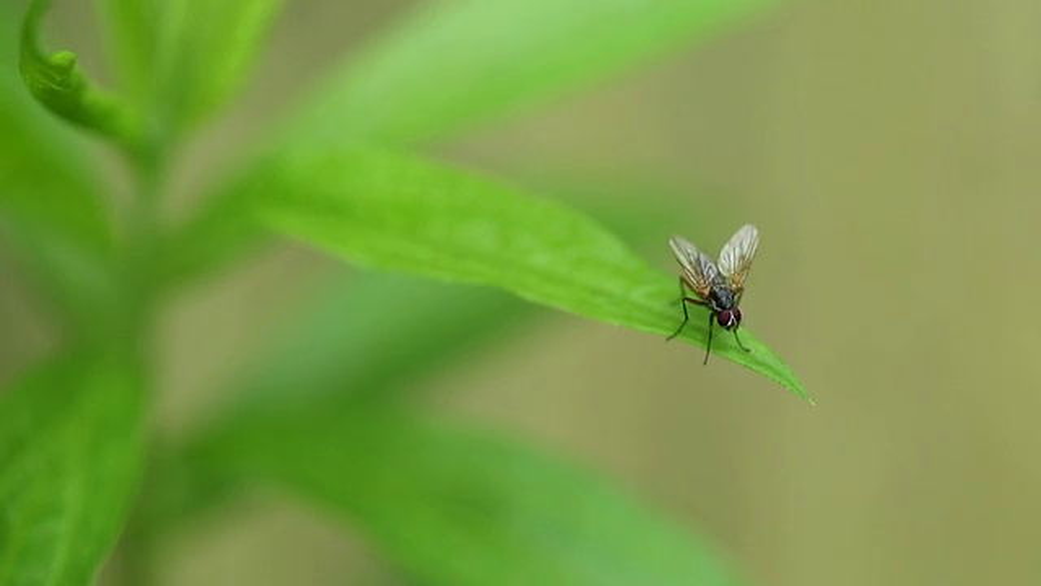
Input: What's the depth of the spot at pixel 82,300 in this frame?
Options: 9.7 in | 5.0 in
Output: 5.0 in
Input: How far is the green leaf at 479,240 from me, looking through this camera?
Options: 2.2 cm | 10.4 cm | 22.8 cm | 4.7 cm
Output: 10.4 cm
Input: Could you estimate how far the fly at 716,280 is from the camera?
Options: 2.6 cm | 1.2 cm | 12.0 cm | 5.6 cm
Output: 12.0 cm
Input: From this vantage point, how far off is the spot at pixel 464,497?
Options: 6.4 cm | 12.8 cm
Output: 12.8 cm
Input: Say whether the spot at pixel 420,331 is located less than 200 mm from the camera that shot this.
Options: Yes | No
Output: Yes
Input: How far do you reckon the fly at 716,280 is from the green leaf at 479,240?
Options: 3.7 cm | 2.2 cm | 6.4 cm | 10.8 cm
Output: 2.2 cm
